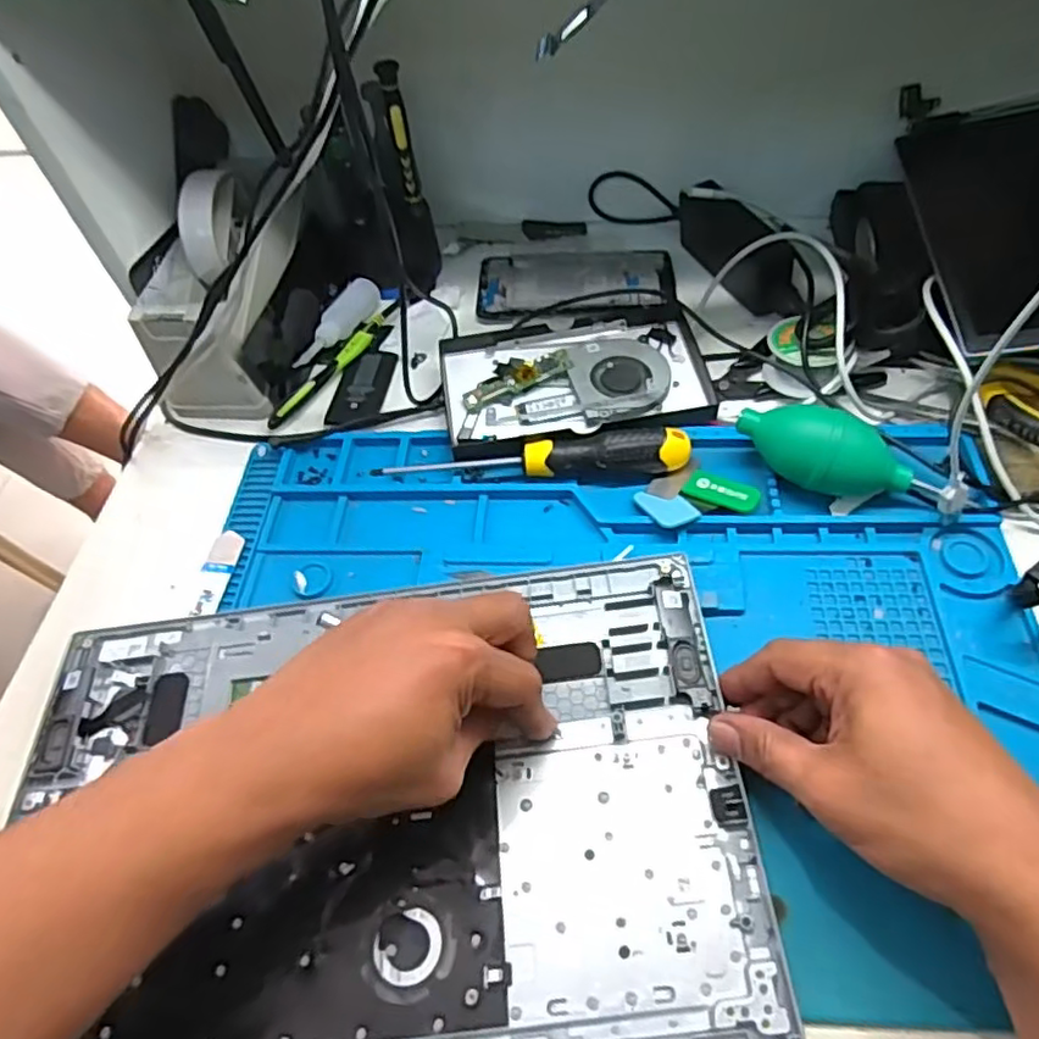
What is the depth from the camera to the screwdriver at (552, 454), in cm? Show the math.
Edge pixels: (375, 470), (691, 460)
True size across the line of sight ≈ 20.3 cm
Size in the image = √((691 - 375)² + (470 - 460)²) = 316 px
Focal length ≈ 730 px
Distance = focal length · true size / size in the image = 730 · 20.3 / 316 = 46.9 cm
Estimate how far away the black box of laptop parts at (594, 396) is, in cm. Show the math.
Edge pixels: (443, 402), (706, 369)
True size across the line of sight ≈ 18.6 cm
Size in the image = √((706 - 443)² + (402 - 369)²) = 265 px
Distance = focal length · true size / size in the image = 730 · 18.6 / 265 = 51.2 cm
